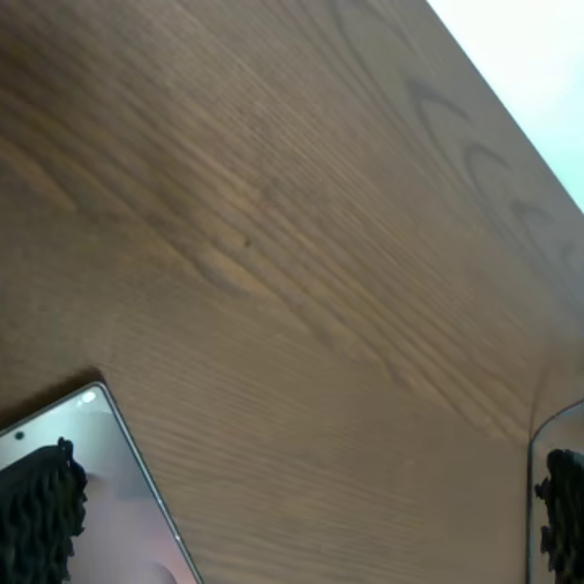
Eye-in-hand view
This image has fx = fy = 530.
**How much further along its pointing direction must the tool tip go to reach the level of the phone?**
10.0 cm in the pointing direction.

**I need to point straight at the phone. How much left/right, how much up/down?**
9.2 cm to the left and 15.0 cm down.

